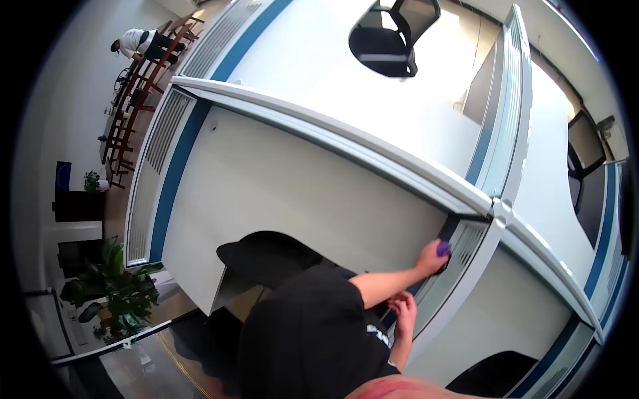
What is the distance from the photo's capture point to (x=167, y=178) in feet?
3.338

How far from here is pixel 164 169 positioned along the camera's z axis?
1.001 m

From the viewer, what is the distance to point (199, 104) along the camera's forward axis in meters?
0.998

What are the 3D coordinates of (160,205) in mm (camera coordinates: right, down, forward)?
(-1100, -10, 1054)

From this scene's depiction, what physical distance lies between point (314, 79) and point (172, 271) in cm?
191.9

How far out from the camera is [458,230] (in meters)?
0.577

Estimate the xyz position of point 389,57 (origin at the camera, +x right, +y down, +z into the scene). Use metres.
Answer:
(0.371, -0.845, 0.886)

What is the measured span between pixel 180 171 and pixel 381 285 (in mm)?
1331

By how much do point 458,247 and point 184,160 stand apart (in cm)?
152.1

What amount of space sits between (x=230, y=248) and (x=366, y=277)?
81.6 centimetres

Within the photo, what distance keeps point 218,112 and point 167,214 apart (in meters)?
0.779

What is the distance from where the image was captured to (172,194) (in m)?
1.099

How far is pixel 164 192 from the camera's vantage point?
103.6cm

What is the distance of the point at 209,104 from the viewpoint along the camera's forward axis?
1.075 meters

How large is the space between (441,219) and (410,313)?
1.411ft

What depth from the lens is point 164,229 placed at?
1.127 metres

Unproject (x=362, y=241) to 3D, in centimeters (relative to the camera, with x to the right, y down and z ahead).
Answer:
(15.4, 14.1, 81.9)

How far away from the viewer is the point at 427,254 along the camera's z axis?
22.09 inches
